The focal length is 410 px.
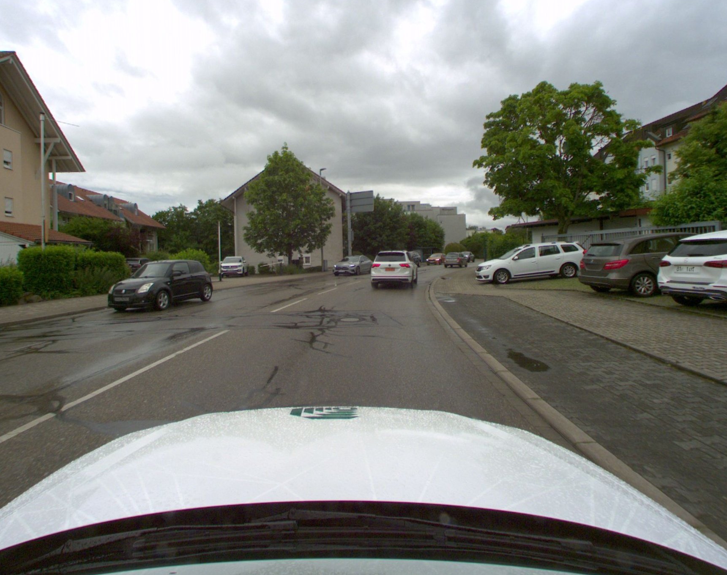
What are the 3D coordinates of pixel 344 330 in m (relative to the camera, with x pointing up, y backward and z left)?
(-0.83, -8.34, 0.43)

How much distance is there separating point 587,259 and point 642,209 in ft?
47.9

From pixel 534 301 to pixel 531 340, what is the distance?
448cm

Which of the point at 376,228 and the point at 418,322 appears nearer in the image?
the point at 418,322

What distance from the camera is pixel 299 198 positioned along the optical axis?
3229 cm

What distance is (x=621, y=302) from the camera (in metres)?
10.7

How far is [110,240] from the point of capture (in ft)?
106

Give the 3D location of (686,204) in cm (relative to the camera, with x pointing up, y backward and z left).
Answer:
(289, -1530, -1099)

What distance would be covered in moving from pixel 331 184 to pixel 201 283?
3248 centimetres

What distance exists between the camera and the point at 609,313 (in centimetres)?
923

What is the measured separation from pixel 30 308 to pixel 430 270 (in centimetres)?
2720

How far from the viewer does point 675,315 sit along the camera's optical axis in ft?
28.8

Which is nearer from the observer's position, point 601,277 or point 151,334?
point 151,334

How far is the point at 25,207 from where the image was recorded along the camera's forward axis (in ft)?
78.1

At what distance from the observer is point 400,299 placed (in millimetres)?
13832

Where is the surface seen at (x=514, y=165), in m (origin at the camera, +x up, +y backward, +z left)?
(7.08, -24.59, -8.63)

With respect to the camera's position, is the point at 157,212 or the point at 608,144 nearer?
the point at 608,144

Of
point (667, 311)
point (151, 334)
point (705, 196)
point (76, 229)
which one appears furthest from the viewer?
point (76, 229)

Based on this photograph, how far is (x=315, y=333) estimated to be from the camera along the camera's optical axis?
25.8 feet

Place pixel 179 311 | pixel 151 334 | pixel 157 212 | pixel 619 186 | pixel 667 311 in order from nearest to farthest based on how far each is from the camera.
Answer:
pixel 151 334
pixel 667 311
pixel 179 311
pixel 619 186
pixel 157 212

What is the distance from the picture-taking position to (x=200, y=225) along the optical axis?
75.4 m

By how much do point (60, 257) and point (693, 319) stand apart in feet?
61.3

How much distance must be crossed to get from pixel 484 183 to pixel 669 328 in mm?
17761
